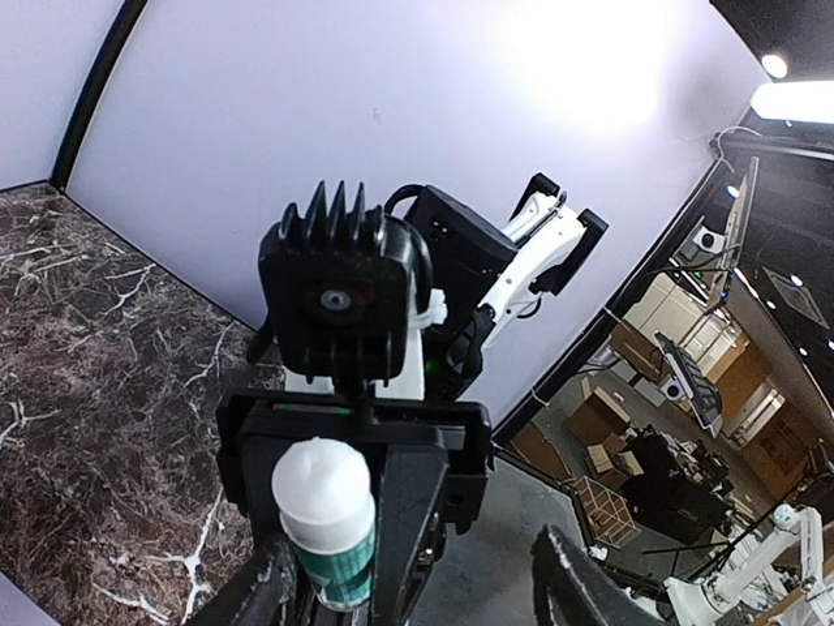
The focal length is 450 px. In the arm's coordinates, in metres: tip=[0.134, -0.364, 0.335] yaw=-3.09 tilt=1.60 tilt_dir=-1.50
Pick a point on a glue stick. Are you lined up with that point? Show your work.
Glue stick: pixel (322, 494)
Going straight down, the gripper lands at: (360, 597)
Error right in the image ≈ -0.026 m
Error up in the image ≈ 0.000 m
Image right, in the arm's axes = (cos(yaw), sin(yaw)) = (cos(-3.09), sin(-3.09)) = (-0.999, -0.052)
Image up, in the arm's axes = (-sin(yaw), cos(yaw)) = (0.052, -0.999)
Move = error right · image right + error up · image up = -0.026 · (-0.999, -0.052) + 0.000 · (0.052, -0.999) = (0.026, 0.001) m
Target = tip + move = (0.134, -0.364) + (0.026, 0.001) = (0.160, -0.363) m
Distance to move = √(0.026² + 0.001²) = 0.026 m
Lined up (within 0.02 m)? 0.026 ≥ 0.02, so no
